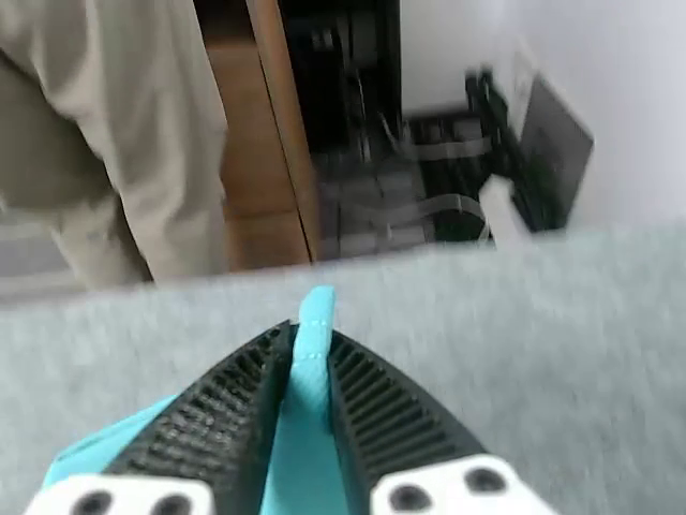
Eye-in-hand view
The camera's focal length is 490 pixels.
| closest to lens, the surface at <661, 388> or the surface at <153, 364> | The surface at <661, 388>. |
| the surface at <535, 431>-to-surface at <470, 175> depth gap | 87.3 cm. |
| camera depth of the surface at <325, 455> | 12.5 cm. |
